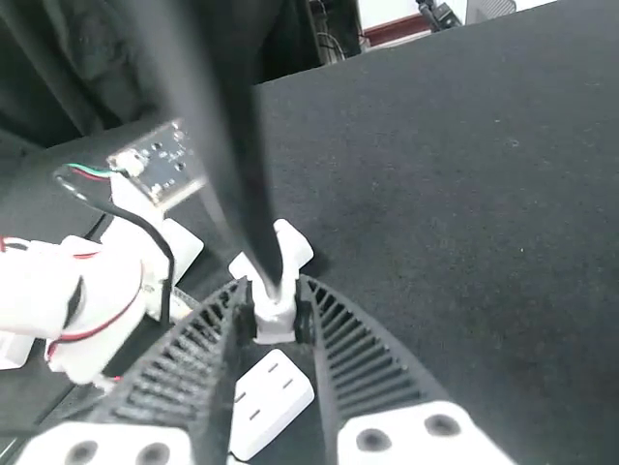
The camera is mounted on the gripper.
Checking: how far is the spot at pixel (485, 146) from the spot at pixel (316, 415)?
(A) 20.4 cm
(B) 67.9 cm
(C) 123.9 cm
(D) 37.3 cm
A

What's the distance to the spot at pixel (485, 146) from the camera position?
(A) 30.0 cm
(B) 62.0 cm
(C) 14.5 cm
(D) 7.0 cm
A

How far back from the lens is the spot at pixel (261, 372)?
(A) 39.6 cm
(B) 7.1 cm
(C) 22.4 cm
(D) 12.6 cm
C

